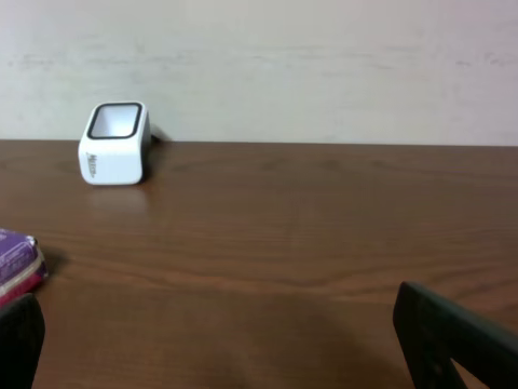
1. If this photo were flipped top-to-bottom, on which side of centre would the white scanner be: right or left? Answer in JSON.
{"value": "left"}
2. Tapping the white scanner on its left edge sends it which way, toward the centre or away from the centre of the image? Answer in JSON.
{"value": "toward the centre"}
